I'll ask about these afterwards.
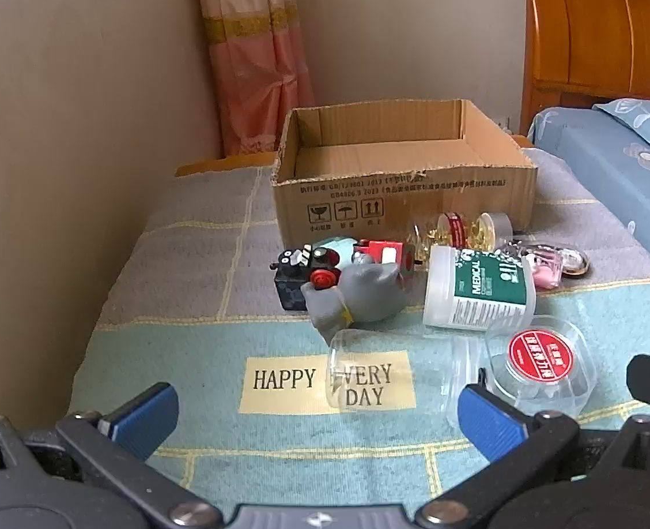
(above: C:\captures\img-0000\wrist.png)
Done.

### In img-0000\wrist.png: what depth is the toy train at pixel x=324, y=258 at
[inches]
Around 12.8 inches.

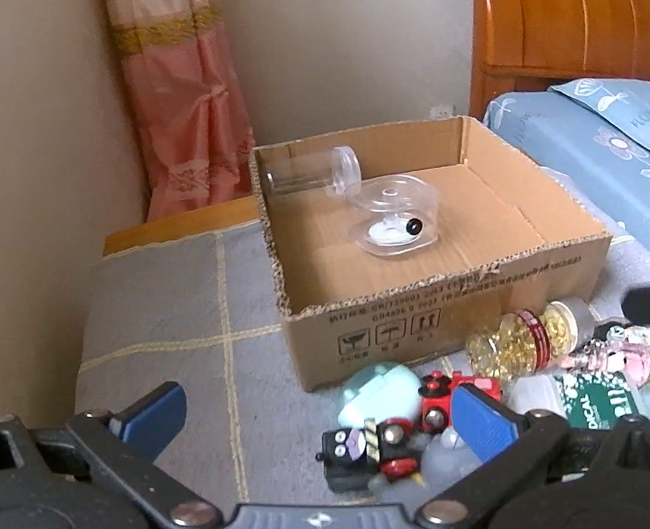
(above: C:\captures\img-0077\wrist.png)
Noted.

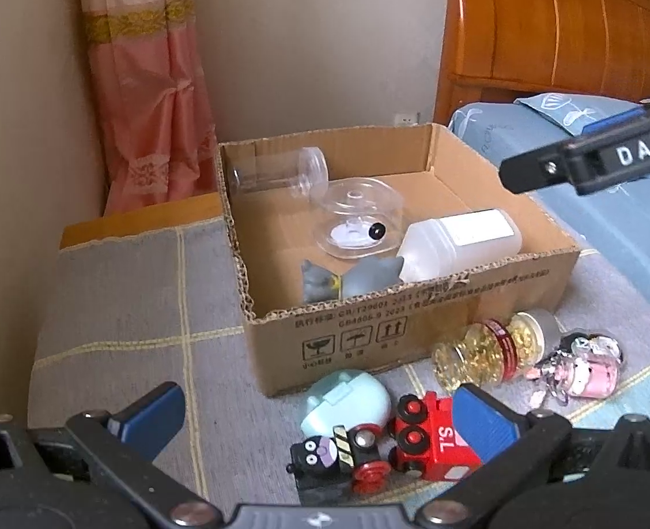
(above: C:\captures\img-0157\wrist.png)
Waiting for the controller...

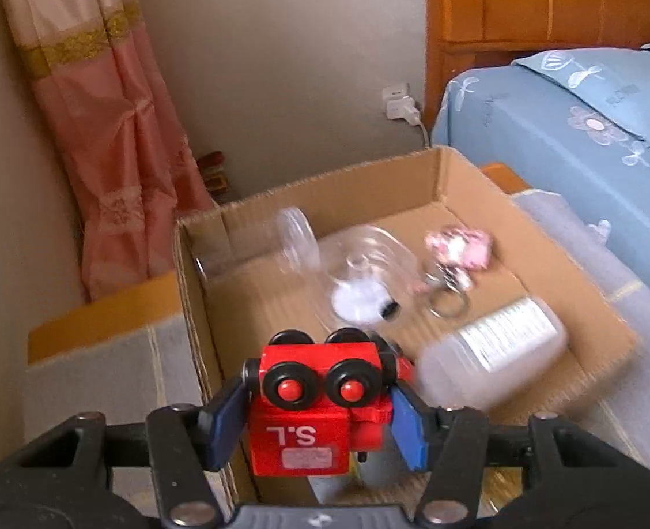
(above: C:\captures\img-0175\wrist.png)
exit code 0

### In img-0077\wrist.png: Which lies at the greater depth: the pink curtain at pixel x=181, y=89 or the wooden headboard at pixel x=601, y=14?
The more distant is the wooden headboard.

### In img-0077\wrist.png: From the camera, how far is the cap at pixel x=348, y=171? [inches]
Somewhere near 16.3 inches.

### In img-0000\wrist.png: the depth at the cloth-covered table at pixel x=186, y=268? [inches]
Looks like 16.2 inches.

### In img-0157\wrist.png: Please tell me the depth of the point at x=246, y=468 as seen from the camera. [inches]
Close to 9.2 inches.

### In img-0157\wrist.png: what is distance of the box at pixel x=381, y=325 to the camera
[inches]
It's roughly 10.2 inches from the lens.

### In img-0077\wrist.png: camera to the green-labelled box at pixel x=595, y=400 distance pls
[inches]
Roughly 8.2 inches.

